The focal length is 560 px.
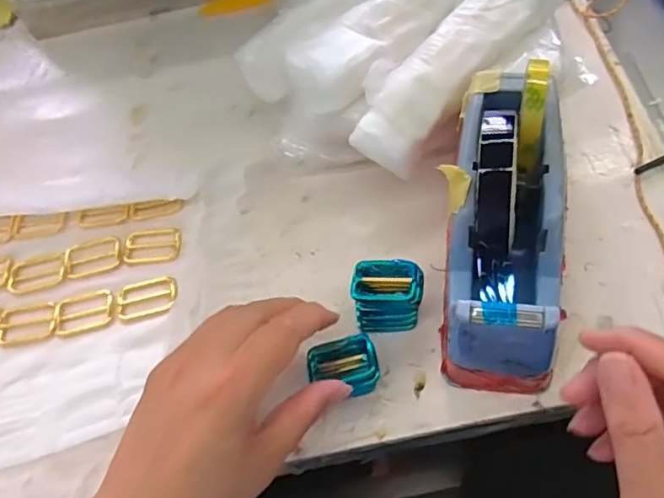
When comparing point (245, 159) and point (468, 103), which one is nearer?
point (468, 103)

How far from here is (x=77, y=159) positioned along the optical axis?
0.533 m

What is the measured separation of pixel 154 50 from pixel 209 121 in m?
0.130

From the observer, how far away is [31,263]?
0.490 meters

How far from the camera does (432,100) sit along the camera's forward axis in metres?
0.389

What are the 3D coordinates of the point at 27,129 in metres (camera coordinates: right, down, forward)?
(-0.284, -0.113, 0.563)

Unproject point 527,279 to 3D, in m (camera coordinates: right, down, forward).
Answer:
(0.127, 0.020, 0.353)

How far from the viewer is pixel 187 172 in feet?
1.616

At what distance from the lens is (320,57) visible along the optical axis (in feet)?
1.339

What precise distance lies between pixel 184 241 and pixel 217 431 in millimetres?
216

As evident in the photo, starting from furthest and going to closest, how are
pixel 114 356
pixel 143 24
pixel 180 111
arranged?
1. pixel 143 24
2. pixel 180 111
3. pixel 114 356

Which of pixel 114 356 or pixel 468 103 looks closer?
pixel 468 103

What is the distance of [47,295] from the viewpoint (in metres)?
0.473

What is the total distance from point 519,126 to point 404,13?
168mm

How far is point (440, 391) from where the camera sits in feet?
1.234

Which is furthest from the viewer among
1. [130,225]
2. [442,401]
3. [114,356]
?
[130,225]

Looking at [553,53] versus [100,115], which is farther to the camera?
[100,115]

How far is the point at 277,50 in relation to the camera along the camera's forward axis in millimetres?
416

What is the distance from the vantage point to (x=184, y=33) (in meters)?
0.599

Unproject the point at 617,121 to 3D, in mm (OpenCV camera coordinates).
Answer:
(237, -106, 441)

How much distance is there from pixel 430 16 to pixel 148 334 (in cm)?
32.7

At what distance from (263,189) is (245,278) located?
0.081 metres

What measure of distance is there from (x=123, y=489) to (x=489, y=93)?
12.55 inches
